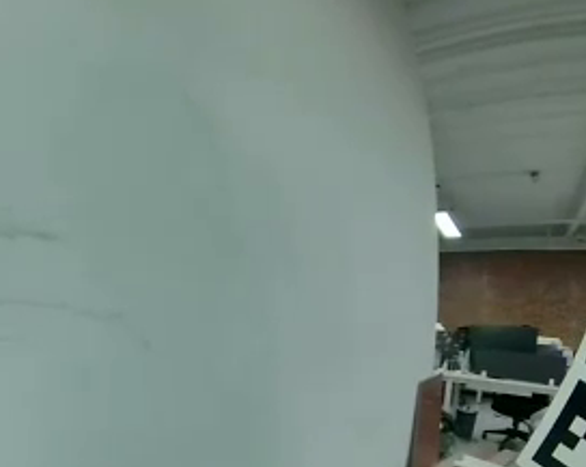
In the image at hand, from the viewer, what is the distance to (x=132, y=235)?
294 millimetres

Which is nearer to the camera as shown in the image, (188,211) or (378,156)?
(188,211)

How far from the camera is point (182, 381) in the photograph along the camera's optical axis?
303mm

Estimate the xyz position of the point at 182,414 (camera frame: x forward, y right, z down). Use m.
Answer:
(0.293, -0.115, 0.189)

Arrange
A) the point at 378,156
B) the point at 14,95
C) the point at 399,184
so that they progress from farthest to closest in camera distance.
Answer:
the point at 399,184
the point at 378,156
the point at 14,95

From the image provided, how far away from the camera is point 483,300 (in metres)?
4.85

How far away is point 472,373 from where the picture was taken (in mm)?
2795

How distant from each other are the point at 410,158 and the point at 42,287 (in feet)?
3.80

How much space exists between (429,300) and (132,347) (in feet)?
3.93

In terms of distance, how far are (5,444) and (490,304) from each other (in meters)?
5.74

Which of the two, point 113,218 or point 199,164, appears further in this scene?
point 199,164

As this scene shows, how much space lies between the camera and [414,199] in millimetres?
1146

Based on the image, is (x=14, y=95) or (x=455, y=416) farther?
(x=455, y=416)

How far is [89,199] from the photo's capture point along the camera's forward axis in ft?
0.87

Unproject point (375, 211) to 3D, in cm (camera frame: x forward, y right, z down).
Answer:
(82.1, 19.7, -5.5)

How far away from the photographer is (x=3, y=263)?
0.635 ft

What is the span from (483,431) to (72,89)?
4.19 m

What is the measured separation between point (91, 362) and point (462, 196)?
4561mm

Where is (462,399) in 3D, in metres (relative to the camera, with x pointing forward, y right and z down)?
(3.225, 1.975, 1.681)

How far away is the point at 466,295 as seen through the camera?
16.332 feet

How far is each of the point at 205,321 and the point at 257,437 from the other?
0.19 meters

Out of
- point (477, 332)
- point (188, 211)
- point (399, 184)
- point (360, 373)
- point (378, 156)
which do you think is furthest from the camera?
point (477, 332)

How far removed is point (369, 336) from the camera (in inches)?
28.41
